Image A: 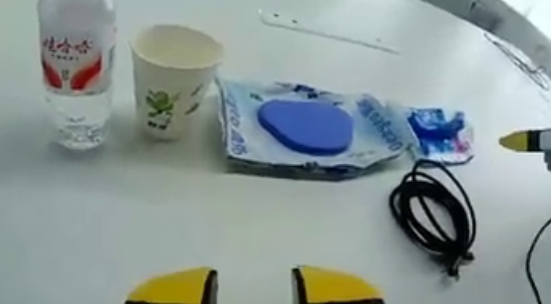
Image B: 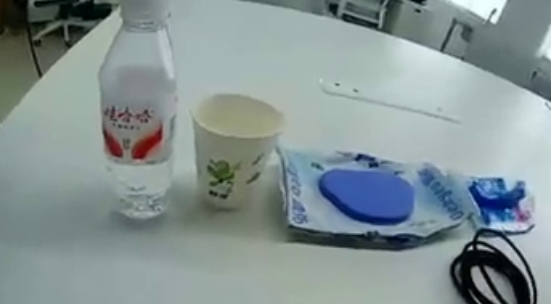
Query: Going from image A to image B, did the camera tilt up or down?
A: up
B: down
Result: A
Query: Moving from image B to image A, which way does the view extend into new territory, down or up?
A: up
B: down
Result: B
